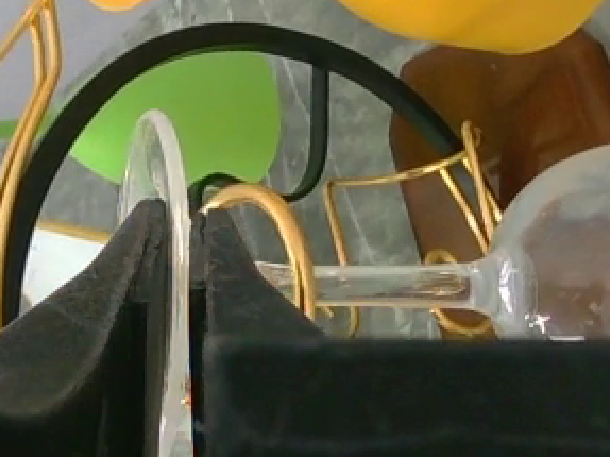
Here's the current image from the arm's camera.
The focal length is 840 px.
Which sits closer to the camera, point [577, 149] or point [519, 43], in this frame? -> Point [519, 43] is in front.
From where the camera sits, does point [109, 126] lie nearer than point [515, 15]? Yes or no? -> no
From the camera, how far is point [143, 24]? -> It's about 0.709 m away.
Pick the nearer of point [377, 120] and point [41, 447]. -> Point [41, 447] is closest.
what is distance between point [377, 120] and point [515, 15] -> Roughly 0.240 m in a straight line.
